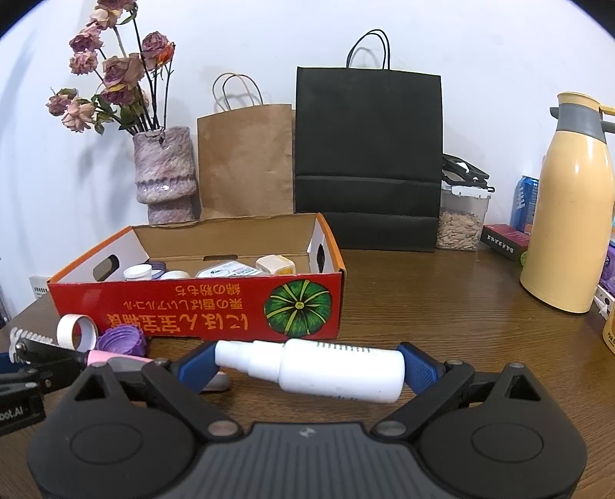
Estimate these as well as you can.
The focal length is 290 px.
Which sits further from the lens, the surface at (441, 403) or the surface at (513, 116)? The surface at (513, 116)
Check whether the surface at (143, 342) lies at a greater depth than the surface at (362, 36). Reply YES or NO. NO
What is the distance between the camera and the surface at (146, 427)? In meters, please. 0.050 m
Estimate depth: the surface at (177, 128). In meters, please. 0.453 m
The surface at (83, 166) — depth? In meters, please. 0.587 m
What's the spatial distance between the surface at (441, 403) and the surface at (146, 427)? In meters, please. 0.073 m
